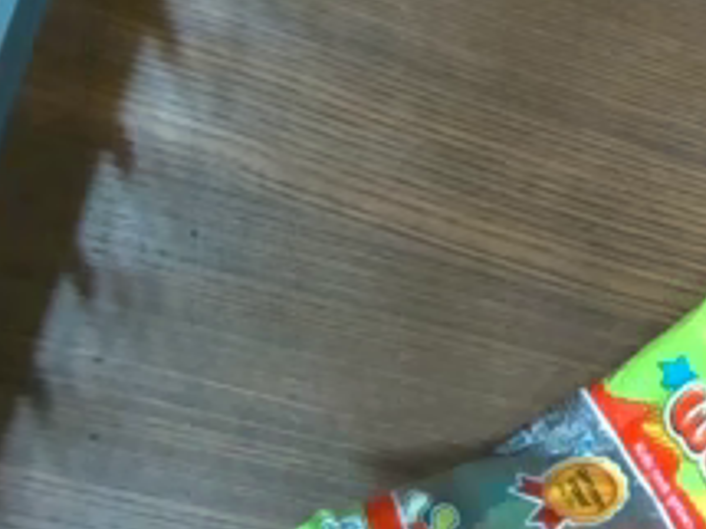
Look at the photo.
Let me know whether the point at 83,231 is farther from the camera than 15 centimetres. Yes
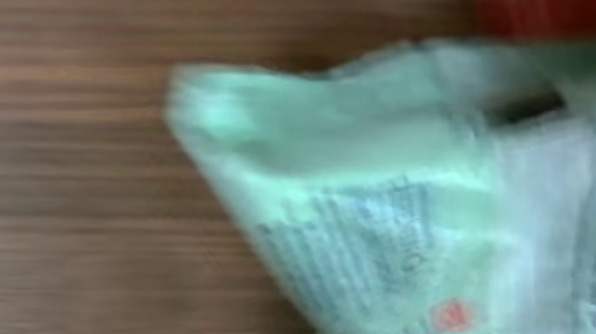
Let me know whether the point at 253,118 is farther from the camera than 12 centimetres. No
